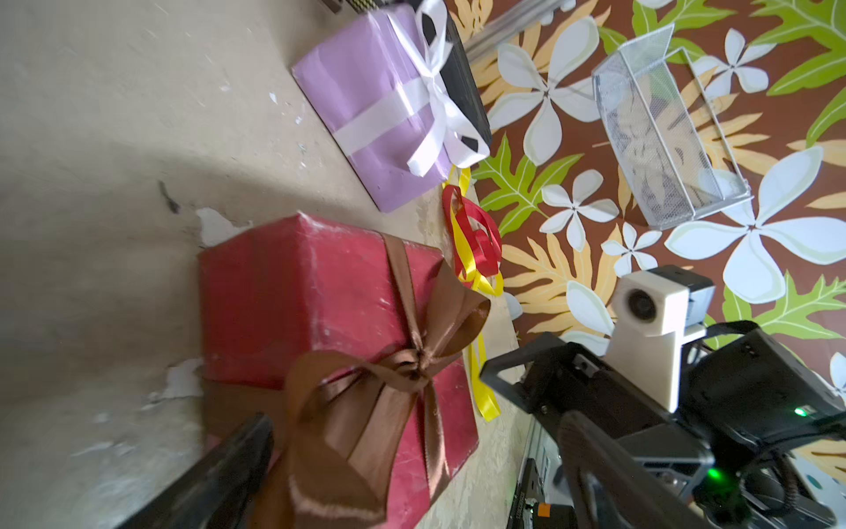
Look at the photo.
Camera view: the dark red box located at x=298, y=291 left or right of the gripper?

left

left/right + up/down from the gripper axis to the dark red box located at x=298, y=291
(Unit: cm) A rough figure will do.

5 centimetres to the left, 3 centimetres up

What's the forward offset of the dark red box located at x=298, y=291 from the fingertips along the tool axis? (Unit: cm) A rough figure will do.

~3 centimetres

